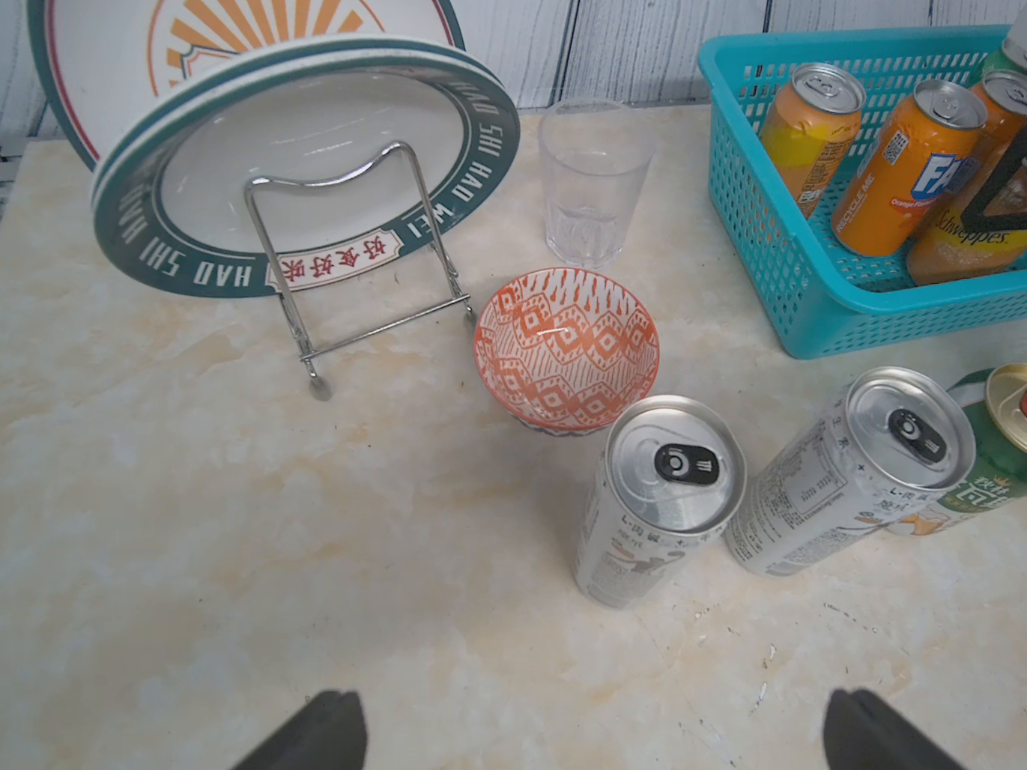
How far off is the end orange can at x=924, y=144 from whoever took this picture? Reply in plain English.
35.4 cm.

Roughly how long would you say the white can at x=889, y=450 is? Reply in plain English.
About 14.1 cm, I think.

How broad is the end orange can at x=924, y=144? Reply in plain English.
5.8 cm wide.

Which of the white can at x=889, y=450 and the bowl at x=565, y=344 is the camera farther from? Reply in plain English.
It's the bowl.

